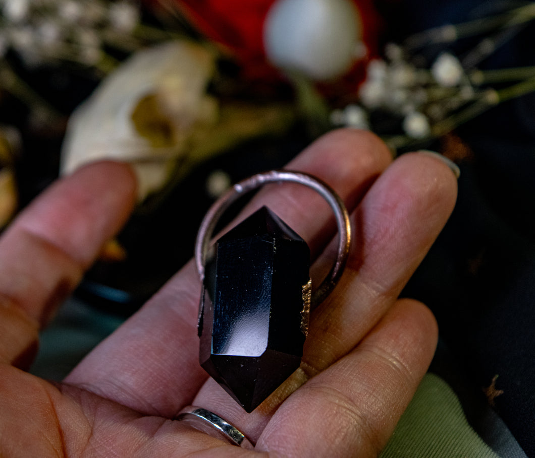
[request] The pendant located at (260, 292), length end to end?
[reply] 4.3 centimetres
[request] In this picture, how far from the camera is the pendant located at (260, 292)?
[reply] 13.4 centimetres
